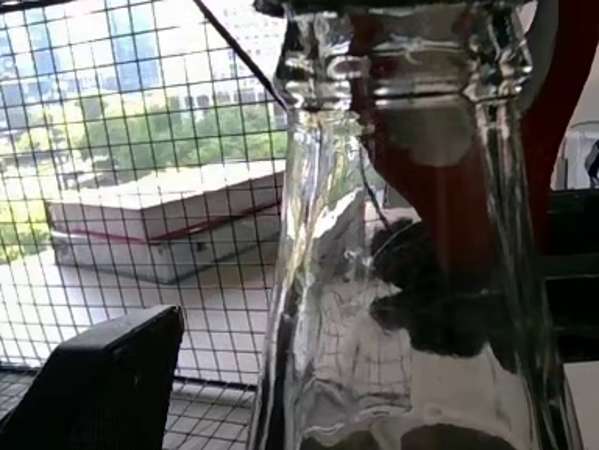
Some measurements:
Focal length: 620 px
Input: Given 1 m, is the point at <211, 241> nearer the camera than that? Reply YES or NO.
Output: YES.
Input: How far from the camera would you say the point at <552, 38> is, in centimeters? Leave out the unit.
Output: 9.0
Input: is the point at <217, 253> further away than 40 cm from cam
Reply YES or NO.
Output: YES.
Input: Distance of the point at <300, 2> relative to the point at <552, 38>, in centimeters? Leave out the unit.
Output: 4.2
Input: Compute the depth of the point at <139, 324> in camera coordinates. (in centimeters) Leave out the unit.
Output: 8.7
